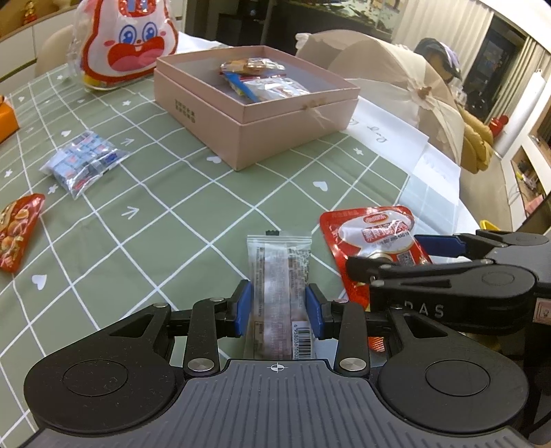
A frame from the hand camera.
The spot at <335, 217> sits 0.22 metres from the camera.
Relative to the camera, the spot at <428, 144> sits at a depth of 0.38 metres.
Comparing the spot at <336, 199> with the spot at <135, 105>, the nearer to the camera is the spot at <336, 199>.
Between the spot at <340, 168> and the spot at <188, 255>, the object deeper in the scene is the spot at <340, 168>.
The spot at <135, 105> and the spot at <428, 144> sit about 0.47 metres from each other.
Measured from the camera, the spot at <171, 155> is 0.24 metres away.
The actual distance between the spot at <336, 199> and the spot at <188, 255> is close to 0.15 metres.
